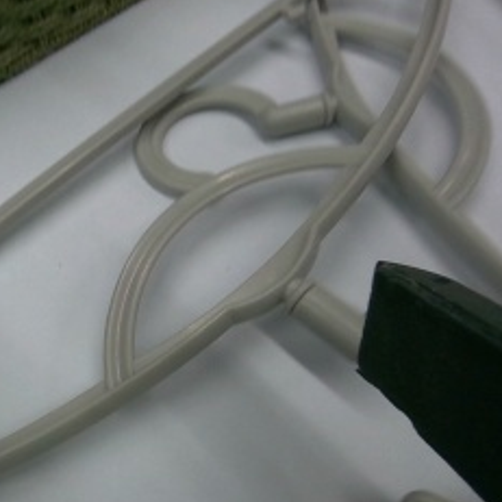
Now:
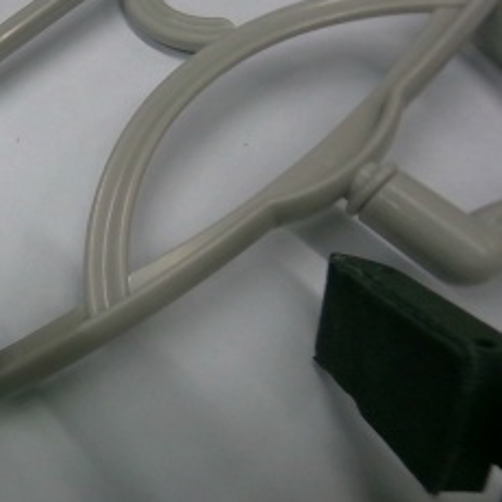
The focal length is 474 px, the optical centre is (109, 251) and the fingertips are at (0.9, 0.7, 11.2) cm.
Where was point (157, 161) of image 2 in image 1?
[155, 277]
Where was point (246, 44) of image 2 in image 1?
[215, 195]
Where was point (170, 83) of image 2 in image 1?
[163, 225]
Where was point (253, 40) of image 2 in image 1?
[219, 192]
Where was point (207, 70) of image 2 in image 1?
[188, 215]
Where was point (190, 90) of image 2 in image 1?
[176, 230]
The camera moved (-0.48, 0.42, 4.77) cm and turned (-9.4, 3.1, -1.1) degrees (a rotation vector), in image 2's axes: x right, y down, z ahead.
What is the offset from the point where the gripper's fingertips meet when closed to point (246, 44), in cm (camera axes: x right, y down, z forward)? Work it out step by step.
In image 1: (215, 195)
Lens distortion: small
Without the rotation = (215, 195) rotated by (9.4, -3.1, 1.1) degrees = (193, 117)
Disparity in y = 117 − 44 = 73 px
Pixels from centre = 117 − 251 = -134 px
Depth = (focal length × move down − pixels from centre × move ahead) ÷ disparity = (474 × 0.42 − (-134) × 4.77) ÷ 73 = (199.08 − (-639.18)) ÷ 73 = 838.26 ÷ 73 = 11.5 cm
Right of the camera = (x − centre x) × depth ÷ focal length = (246 − 109) × 11.5 ÷ 474 = 3.3 cm
Down from the camera = (y − centre y) × depth ÷ focal length = (44 − 251) × 11.5 ÷ 474 = -5.0 cm
From the fingertips = (right, down, depth) − fingertips = (3.3, -5.0, 11.5) − (0.9, 0.7, 11.2) = (2.4, -5.7, 0.3) cm
Would the fingertips close on that exact spot? no
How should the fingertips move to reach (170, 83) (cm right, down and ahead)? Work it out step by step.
In image 1: (163, 225)
Lens distortion: small
Without the rotation = (163, 225) rotated by (9.4, -3.1, 1.1) degrees = (139, 147)
Disparity in y = 147 − 83 = 64 px
Pixels from centre = 147 − 251 = -104 px
Depth = (focal length × move down − pixels from centre × move ahead) ÷ disparity = (474 × 0.42 − (-104) × 4.77) ÷ 64 = (199.08 − (-496.08)) ÷ 64 = 695.16 ÷ 64 = 10.9 cm
Right of the camera = (x − centre x) × depth ÷ focal length = (170 − 109) × 10.9 ÷ 474 = 1.4 cm
Down from the camera = (y − centre y) × depth ÷ focal length = (83 − 251) × 10.9 ÷ 474 = -3.9 cm
From the fingertips = (right, down, depth) − fingertips = (1.4, -3.9, 10.9) − (0.9, 0.7, 11.2) = (0.5, -4.6, -0.3) cm
Would the fingertips close on that exact spot? no
